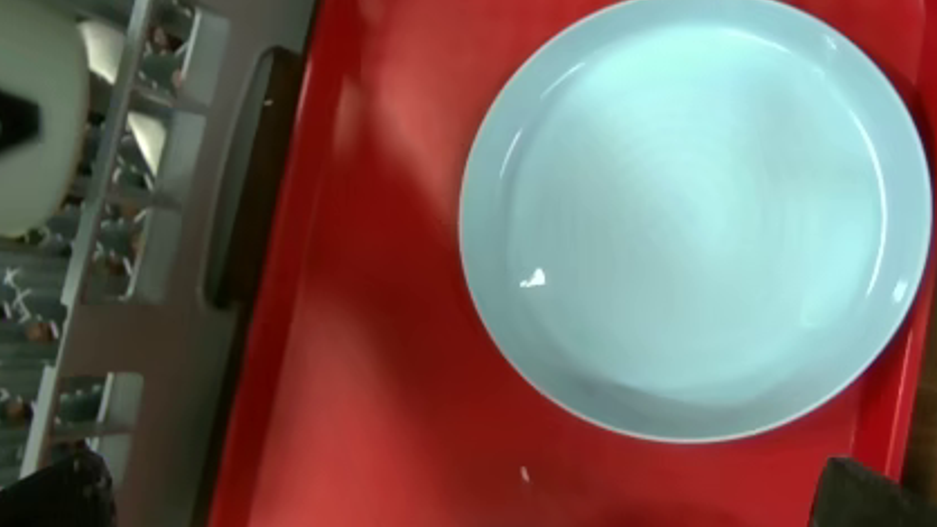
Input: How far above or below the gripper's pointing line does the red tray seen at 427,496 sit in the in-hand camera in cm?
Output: Looks like 19.0 cm down.
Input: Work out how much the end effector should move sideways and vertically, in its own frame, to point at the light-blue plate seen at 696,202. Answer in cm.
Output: The gripper should go 9.7 cm right and 4.9 cm down.
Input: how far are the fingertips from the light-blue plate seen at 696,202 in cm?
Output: Roughly 23.8 cm.
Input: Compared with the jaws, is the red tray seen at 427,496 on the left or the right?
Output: Pretty sure it's left.
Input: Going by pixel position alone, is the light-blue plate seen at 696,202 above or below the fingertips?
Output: The light-blue plate seen at 696,202 appears above the fingertips in the picture.
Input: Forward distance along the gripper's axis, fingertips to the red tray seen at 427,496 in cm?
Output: 18.6 cm in the pointing direction.
